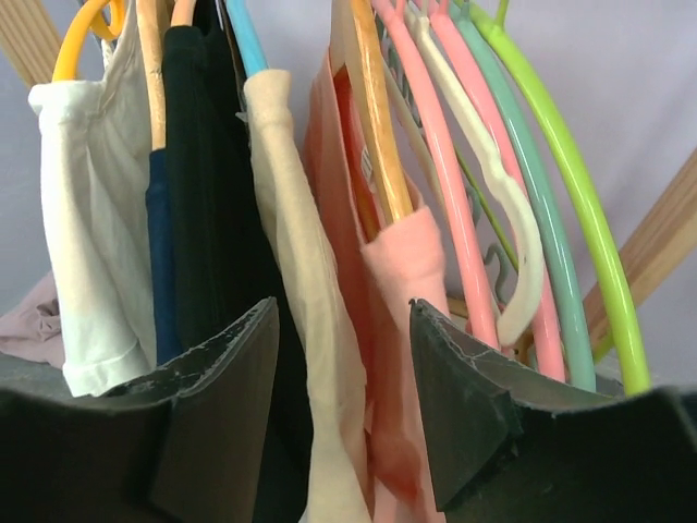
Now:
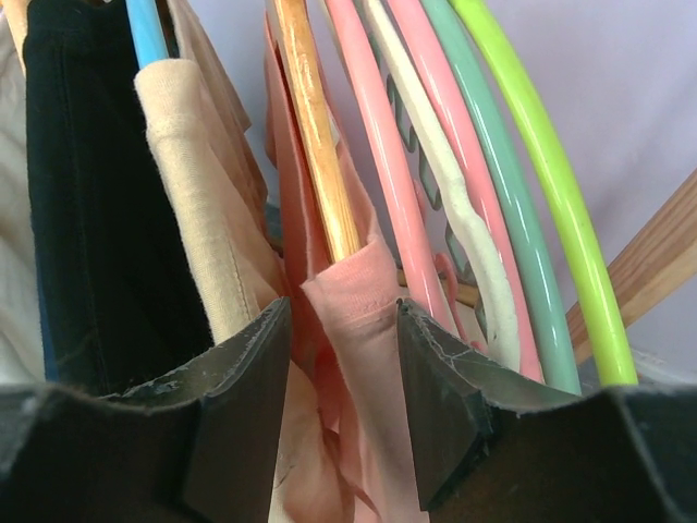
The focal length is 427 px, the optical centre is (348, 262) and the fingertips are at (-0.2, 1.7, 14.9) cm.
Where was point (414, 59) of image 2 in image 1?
[460, 78]
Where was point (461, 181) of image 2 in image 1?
[497, 155]
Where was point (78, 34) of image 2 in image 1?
[201, 53]
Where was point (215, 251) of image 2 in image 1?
[303, 208]
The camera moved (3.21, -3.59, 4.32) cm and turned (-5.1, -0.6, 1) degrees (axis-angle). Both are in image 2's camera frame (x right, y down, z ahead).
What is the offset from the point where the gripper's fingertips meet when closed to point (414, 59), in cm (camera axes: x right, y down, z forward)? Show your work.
Same point in image 1: (460, 78)
Lens distortion: small
Without the rotation = (460, 78) rotated by (5.1, 0.6, -1) degrees = (466, 28)
Parallax in x = 466 - 414 = 52 px
Pixels from centre = 466 - 348 = 118 px
Depth = (focal length * move right - pixels from centre * move ahead) / parallax = (427 * 3.21 - 118 * 4.32) / 52 = (1370.67 - 509.76) / 52 = 860.91 / 52 = 16.6 cm
Right of the camera = (x - centre x) * depth / focal length = (414 - 348) * 16.6 / 427 = 2.6 cm
Down from the camera = (y - centre y) * depth / focal length = (59 - 262) * 16.6 / 427 = -7.9 cm
From the fingertips = (right, down, depth) - fingertips = (2.6, -7.9, 16.6) - (-0.2, 1.7, 14.9) = (2.8, -9.6, 1.7) cm
Would the fingertips close on that exact spot? no
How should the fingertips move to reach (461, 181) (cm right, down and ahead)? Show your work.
Same point in image 1: (497, 155)
Lens distortion: small
Without the rotation = (497, 155) rotated by (5.1, 0.6, -1) degrees = (504, 110)
Parallax in y = 110 - 181 = -71 px
Pixels from centre = 110 - 262 = -152 px
Depth = (focal length * move down - pixels from centre * move ahead) / parallax = (427 * (-3.59) - (-152) * 4.32) / (-71) = (-1532.93 - (-656.64)) / (-71) = -876.29 / (-71) = 12.3 cm
Right of the camera = (x - centre x) * depth / focal length = (461 - 348) * 12.3 / 427 = 3.3 cm
Down from the camera = (y - centre y) * depth / focal length = (181 - 262) * 12.3 / 427 = -2.3 cm
From the fingertips = (right, down, depth) - fingertips = (3.3, -2.3, 12.3) - (-0.2, 1.7, 14.9) = (3.5, -4.0, -2.6) cm
Would the fingertips close on that exact spot? no
